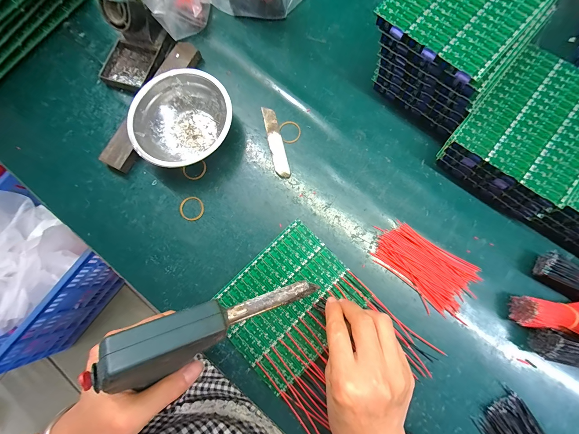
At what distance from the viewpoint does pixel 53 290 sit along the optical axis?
69.8 centimetres

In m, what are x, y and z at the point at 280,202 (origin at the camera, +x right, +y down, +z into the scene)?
(-0.011, -0.018, 0.316)

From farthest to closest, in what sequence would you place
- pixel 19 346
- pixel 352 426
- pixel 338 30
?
pixel 19 346, pixel 338 30, pixel 352 426

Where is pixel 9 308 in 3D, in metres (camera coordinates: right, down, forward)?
(-0.759, 0.248, 0.674)

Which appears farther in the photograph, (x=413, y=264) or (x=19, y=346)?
(x=19, y=346)

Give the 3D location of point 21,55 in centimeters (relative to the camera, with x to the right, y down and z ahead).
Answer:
(-39.4, -23.8, 36.6)

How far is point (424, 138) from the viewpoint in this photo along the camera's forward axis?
0.32 metres

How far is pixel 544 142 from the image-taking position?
0.852ft

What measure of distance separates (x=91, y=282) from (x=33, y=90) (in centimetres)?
67.2

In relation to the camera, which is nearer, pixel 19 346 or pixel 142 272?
pixel 142 272

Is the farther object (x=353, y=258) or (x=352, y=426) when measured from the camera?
(x=353, y=258)

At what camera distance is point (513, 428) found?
25.1 centimetres

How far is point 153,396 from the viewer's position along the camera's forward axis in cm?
19.5

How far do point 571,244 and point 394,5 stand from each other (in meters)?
0.33

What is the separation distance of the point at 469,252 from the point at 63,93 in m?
0.58

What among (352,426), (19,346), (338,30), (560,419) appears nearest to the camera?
(352,426)

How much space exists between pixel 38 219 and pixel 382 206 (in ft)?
3.53

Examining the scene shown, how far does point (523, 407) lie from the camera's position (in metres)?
0.26

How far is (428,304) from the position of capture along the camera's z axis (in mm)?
285

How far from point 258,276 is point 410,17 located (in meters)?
0.32

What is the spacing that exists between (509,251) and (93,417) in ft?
1.43

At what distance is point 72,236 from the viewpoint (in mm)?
785

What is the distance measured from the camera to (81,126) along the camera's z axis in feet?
1.13
